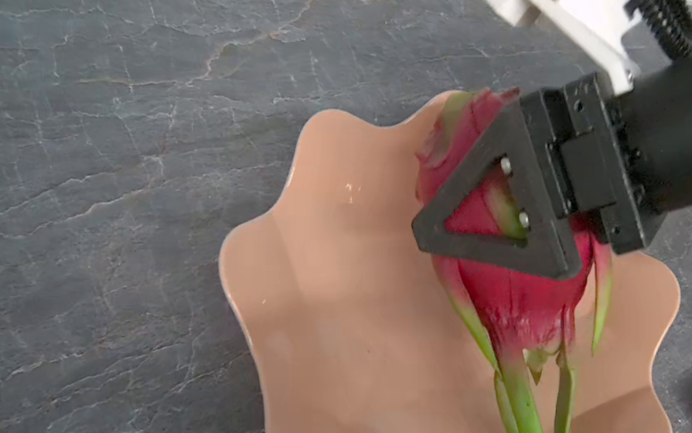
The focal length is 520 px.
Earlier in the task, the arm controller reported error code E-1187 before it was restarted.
Q1. How far away from the viewer does the spot at pixel <666, 111> sit?
A1. approx. 0.176 m

Q2. What is the true 3D distance from the spot at pixel <442, 379> to the spot at pixel <366, 68>?
A2. approx. 0.254 m

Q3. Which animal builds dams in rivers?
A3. The beaver

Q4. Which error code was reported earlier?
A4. The arm controller reported error code E-1187.

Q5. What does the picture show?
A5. A black robotic gripper is at a magenta dragon fruit with green tips, over a glossy peach-pink scalloped bowl on a dark grey marbled surface.

Q6. Is the peach-pink fruit bowl at <362, 318> or is the magenta dragon fruit at <520, 291> the farther one from the camera?
A6. the peach-pink fruit bowl

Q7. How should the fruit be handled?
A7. Hold it gently around the middle so the skin isn't bruised and the leafy tips don't snap.

